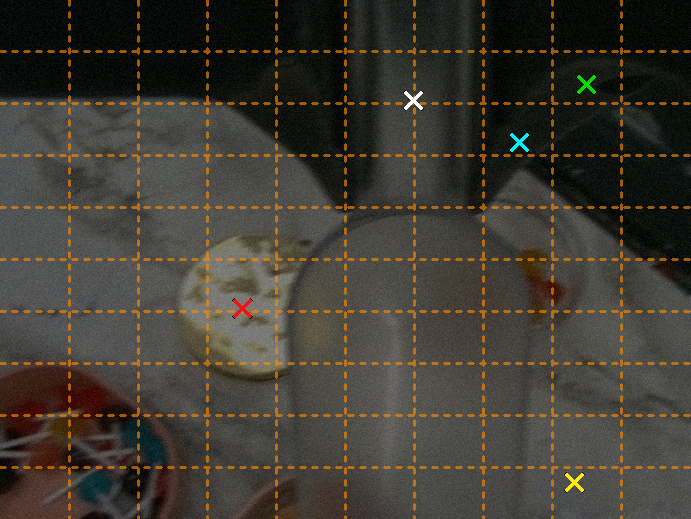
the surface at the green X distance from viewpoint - 6.9 centimeters
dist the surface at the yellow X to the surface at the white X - 24.5 centimeters
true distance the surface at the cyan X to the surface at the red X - 23.8 centimeters
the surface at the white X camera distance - 12.6 centimeters
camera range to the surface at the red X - 31.3 centimeters
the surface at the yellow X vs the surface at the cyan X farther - the surface at the yellow X
